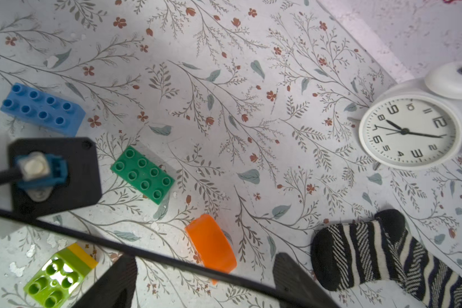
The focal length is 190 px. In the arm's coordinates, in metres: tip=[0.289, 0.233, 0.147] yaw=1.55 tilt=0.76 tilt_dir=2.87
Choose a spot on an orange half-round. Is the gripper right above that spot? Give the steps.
Orange half-round: at (210, 243)
Where the gripper would land: (179, 235)
Error right in the image: about 0.028 m
Error up in the image: about -0.004 m
Image right, in the arm's axes = (cos(yaw), sin(yaw)) = (cos(1.55), sin(1.55)) = (0.021, 1.000)
Image up, in the arm's axes = (-sin(yaw), cos(yaw)) = (-1.000, 0.021)
Move = error right * image right + error up * image up = 0.028 * (0.021, 1.000) + (-0.004) * (-1.000, 0.021) = (0.005, 0.028) m
Target = tip + move = (0.289, 0.233) + (0.005, 0.028) = (0.294, 0.261) m
Distance to move = sqrt(0.005^2 + 0.028^2) = 0.028 m
Lined up (within 0.02 m)? 0.028 >= 0.02, so no
